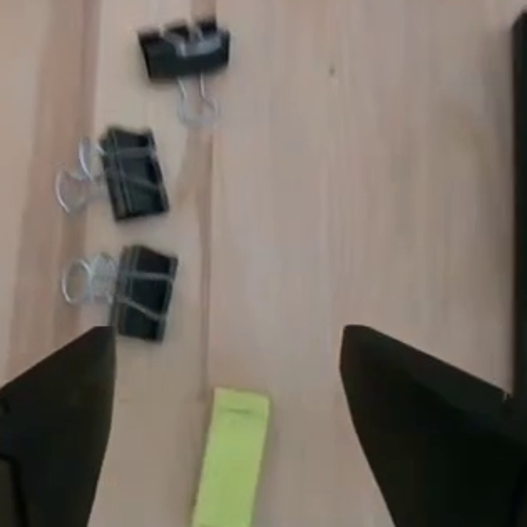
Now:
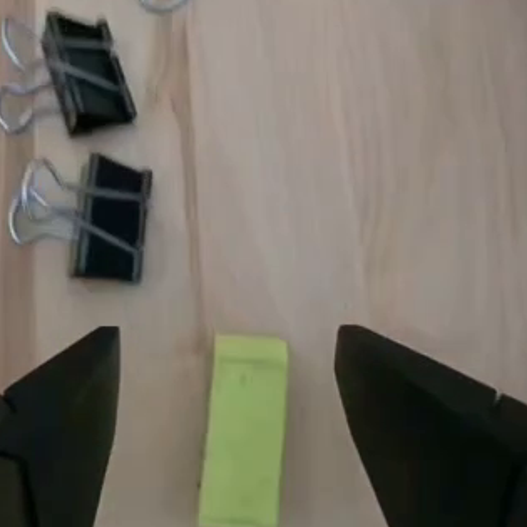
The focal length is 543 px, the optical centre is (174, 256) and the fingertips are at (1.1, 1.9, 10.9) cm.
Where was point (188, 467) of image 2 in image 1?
[186, 487]
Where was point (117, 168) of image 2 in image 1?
[151, 252]
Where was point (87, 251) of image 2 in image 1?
[123, 314]
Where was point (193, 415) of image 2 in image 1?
[194, 448]
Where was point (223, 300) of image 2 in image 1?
[224, 361]
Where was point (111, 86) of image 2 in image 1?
[151, 185]
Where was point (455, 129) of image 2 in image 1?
[411, 240]
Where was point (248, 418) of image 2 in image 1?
[234, 453]
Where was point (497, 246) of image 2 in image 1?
[433, 338]
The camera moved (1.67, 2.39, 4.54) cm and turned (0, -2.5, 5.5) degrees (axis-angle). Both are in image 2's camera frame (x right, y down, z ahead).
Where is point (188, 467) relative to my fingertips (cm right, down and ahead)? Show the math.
In image 1: (186, 487)
Lens distortion: small
With the camera's turn undone = (186, 487) rotated by (0, 2.5, -5.5) degrees = (232, 484)
Disparity in x = 232 − 188 = 44 px
Pixels from centre = 232 − 174 = 58 px
Depth = (focal length × move right − pixels from centre × move ahead) ÷ disparity = (543 × 1.67 − 58 × 4.54) ÷ 44 = (906.81 − 263.32) ÷ 44 = 643.49 ÷ 44 = 14.6 cm
Right of the camera = (x − centre x) × depth ÷ focal length = (188 − 174) × 14.6 ÷ 543 = 0.4 cm
Down from the camera = (y − centre y) × depth ÷ focal length = (467 − 256) × 14.6 ÷ 543 = 5.7 cm
Offset = (right, down, depth) − fingertips = (0.4, 5.7, 14.6) − (1.1, 1.9, 10.9) = (-0.7, 3.8, 3.7) cm
Between the fingers? no
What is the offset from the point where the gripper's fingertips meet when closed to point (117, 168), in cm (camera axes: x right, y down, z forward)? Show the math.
In image 1: (151, 252)
Lens distortion: small
With the camera's turn undone = (151, 252) rotated by (0, 2.5, -5.5) degrees = (174, 253)
Disparity in y = 253 − 168 = 85 px
Pixels from centre = 253 − 256 = -3 px
Depth = (focal length × move down − pixels from centre × move ahead) ÷ disparity = (543 × 2.39 − (-3) × 4.54) ÷ 85 = (1297.77 − (-13.62)) ÷ 85 = 1311.39 ÷ 85 = 15.4 cm
Right of the camera = (x − centre x) × depth ÷ focal length = (117 − 174) × 15.4 ÷ 543 = -1.6 cm
Down from the camera = (y − centre y) × depth ÷ focal length = (168 − 256) × 15.4 ÷ 543 = -2.5 cm
Offset = (right, down, depth) − fingertips = (-1.6, -2.5, 15.4) − (1.1, 1.9, 10.9) = (-2.7, -4.4, 4.5) cm
Between the fingers? no
